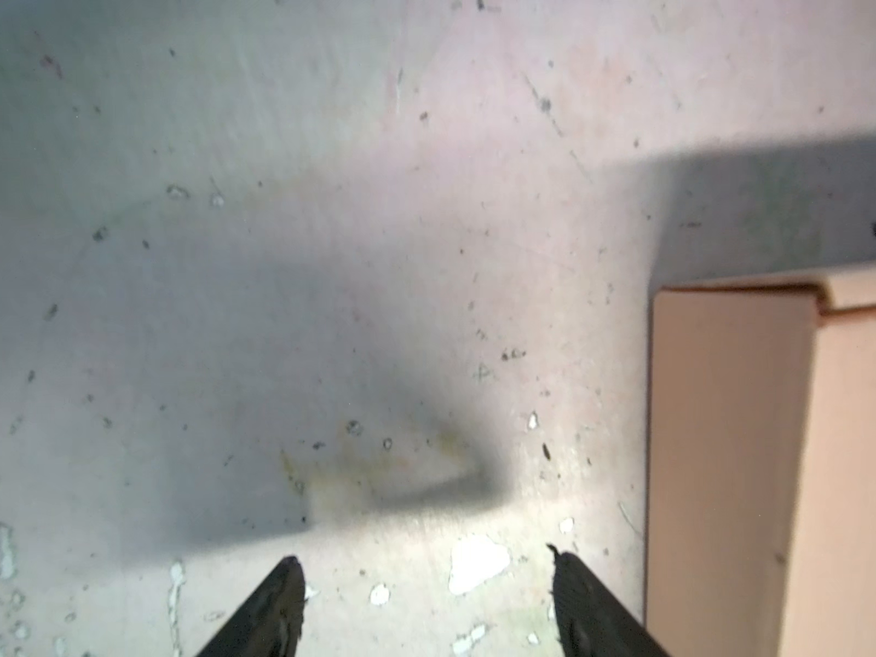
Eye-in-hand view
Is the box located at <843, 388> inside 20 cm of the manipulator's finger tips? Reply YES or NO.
YES.
